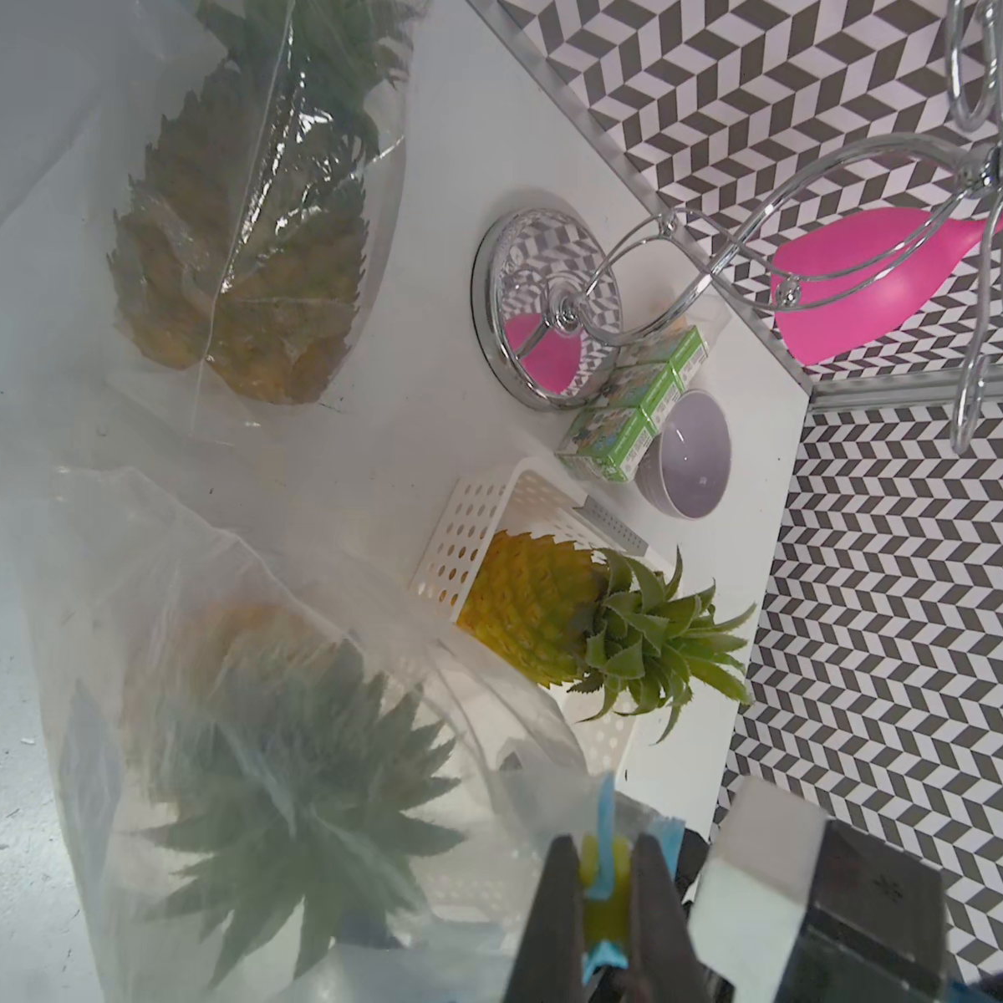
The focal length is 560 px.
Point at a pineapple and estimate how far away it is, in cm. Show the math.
Position in the image: (593, 624)
Edge pixels: (472, 587), (743, 665)
Size in the image = sqrt((743 - 472)^2 + (665 - 587)^2) = 282 px
Physical size ≈ 17.8 cm
Distance = focal length * physical size / size in the image = 560 * 17.8 / 282 = 35.3 cm
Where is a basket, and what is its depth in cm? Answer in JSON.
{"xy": [532, 496], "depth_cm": 41.3}
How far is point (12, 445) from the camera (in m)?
0.270
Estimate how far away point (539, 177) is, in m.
0.470
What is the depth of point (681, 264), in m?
0.608
